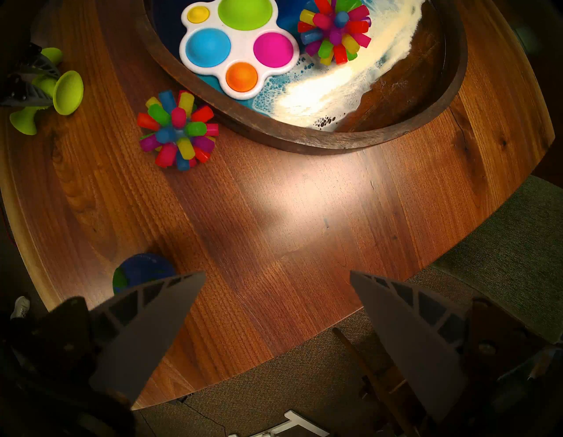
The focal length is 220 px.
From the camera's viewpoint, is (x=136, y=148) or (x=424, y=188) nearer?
(x=136, y=148)

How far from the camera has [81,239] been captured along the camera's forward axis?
0.740 ft

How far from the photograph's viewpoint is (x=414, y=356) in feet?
0.20

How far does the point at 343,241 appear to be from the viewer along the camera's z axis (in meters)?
0.27

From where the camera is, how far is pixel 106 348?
4.9 cm

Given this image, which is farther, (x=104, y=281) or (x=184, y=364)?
(x=184, y=364)

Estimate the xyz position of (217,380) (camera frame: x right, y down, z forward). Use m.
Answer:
(-0.084, 0.229, 0.270)

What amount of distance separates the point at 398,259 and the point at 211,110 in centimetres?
28.9

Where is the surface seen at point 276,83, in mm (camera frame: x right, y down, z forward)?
(-2, -145, 222)

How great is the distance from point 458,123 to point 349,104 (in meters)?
0.19

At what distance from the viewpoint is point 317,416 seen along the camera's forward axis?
3.978ft

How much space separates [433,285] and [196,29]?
5.061 ft

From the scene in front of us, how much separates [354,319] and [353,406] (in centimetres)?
72.2

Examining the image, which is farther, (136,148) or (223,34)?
(136,148)

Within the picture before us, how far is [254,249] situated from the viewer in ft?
0.83

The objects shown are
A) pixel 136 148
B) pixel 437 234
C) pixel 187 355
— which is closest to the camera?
pixel 136 148

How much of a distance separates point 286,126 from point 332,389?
156.6cm

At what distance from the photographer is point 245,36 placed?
20.4cm

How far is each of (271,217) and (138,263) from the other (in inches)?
5.80

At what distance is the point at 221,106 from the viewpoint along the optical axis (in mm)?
184

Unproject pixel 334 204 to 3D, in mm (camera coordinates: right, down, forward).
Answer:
(69, -15, 260)

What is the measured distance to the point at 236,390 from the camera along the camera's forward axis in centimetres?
110.0

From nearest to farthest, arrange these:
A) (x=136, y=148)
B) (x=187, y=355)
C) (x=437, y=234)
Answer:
(x=136, y=148) < (x=187, y=355) < (x=437, y=234)
